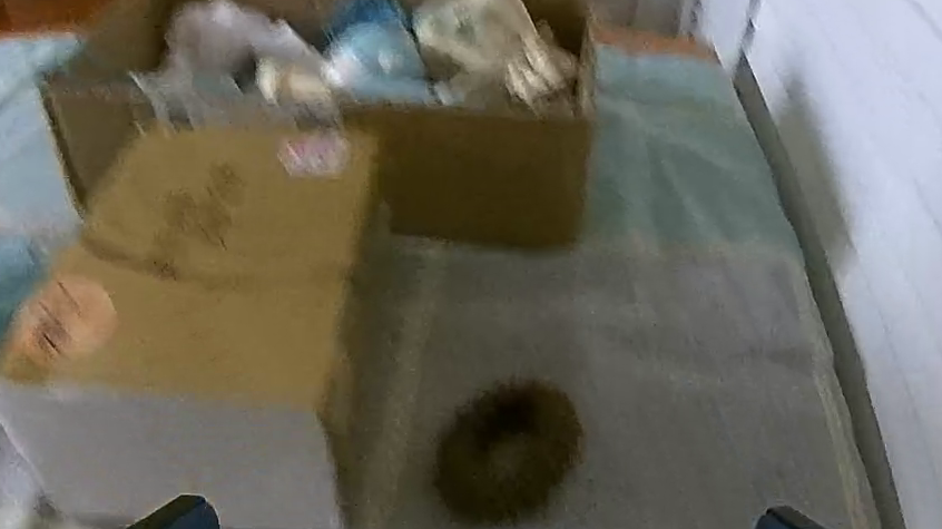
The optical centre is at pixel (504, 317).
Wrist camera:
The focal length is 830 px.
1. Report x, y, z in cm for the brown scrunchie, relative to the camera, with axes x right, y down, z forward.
(0.6, 4.0, 24.8)
